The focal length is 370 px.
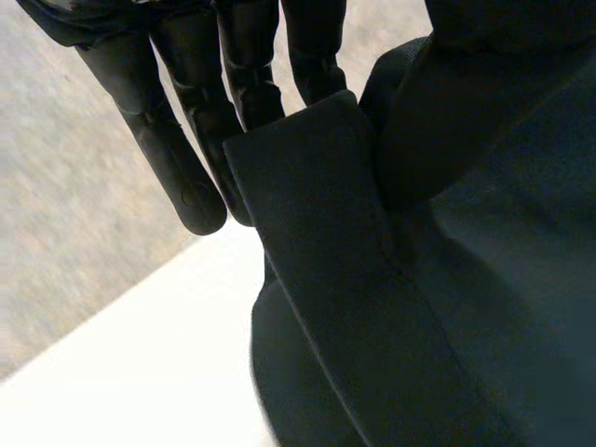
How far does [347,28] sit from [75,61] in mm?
500

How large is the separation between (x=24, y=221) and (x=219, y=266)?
296 mm

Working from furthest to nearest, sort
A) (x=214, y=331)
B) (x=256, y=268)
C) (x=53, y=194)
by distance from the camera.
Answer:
(x=53, y=194) > (x=256, y=268) > (x=214, y=331)

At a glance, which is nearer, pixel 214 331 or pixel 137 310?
pixel 214 331

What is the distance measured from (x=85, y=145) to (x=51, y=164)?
0.175 feet

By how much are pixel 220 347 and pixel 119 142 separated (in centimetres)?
39.3

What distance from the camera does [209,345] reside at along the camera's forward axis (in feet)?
1.182

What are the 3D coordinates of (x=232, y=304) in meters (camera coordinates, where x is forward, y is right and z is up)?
(0.406, -0.074, -0.087)

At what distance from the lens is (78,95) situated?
53.5 cm

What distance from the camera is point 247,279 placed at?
438mm

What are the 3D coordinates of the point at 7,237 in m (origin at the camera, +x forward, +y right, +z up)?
(0.521, -0.419, -0.015)

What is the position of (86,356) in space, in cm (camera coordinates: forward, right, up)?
(47.7, -28.0, -17.1)

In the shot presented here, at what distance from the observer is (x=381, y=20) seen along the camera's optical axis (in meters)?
0.775

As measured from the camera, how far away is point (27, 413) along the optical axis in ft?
1.385

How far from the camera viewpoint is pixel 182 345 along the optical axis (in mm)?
385

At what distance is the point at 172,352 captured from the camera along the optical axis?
382 millimetres

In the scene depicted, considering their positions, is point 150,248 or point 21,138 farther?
point 150,248

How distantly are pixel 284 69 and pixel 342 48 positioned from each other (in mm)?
143

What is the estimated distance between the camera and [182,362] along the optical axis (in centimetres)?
35.8

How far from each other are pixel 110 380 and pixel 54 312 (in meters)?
0.246

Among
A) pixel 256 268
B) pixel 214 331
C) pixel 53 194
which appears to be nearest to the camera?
pixel 214 331

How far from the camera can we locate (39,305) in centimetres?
55.5

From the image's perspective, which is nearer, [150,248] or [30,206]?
[30,206]
